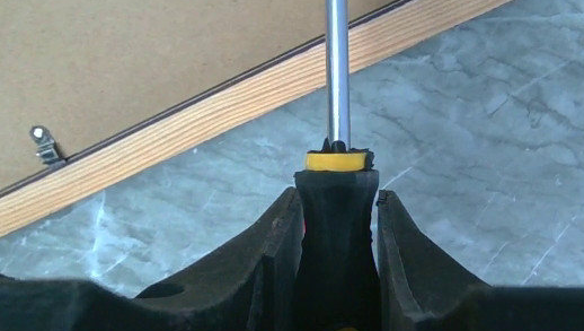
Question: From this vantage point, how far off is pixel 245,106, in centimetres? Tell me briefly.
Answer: The distance between the lens and pixel 245,106 is 18.8 centimeters.

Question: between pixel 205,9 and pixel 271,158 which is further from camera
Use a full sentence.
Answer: In this photo, of pixel 205,9 and pixel 271,158, the more distant one is pixel 271,158.

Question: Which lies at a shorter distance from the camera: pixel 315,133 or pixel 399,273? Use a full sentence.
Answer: When pixel 315,133 and pixel 399,273 are compared by distance to the camera, the closer is pixel 399,273.

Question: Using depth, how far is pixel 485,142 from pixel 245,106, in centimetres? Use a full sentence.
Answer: A string stretched from pixel 485,142 to pixel 245,106 would measure 10.5 centimeters.

